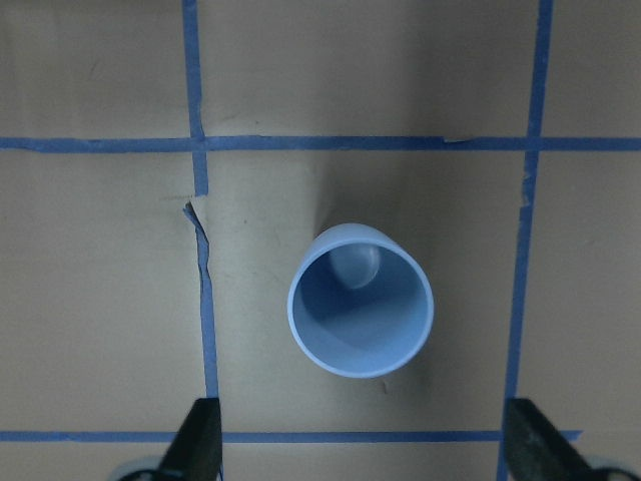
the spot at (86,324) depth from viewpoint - 363 millimeters
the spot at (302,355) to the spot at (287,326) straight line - 28 millimeters
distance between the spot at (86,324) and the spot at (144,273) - 64 millimeters
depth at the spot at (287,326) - 365 millimeters
